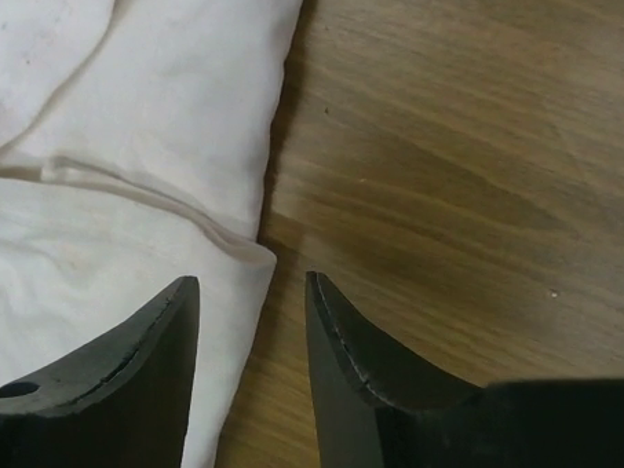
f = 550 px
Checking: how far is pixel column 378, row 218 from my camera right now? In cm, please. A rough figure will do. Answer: About 17 cm.
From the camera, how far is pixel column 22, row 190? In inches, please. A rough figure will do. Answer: The camera is 8 in from pixel column 22, row 190.
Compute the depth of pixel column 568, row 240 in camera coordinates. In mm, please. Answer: Depth: 155 mm.
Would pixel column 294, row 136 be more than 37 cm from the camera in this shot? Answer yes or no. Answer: no
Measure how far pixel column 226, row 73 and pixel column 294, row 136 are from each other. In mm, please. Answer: Approximately 29 mm.
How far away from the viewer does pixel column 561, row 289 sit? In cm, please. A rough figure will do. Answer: Roughly 16 cm.
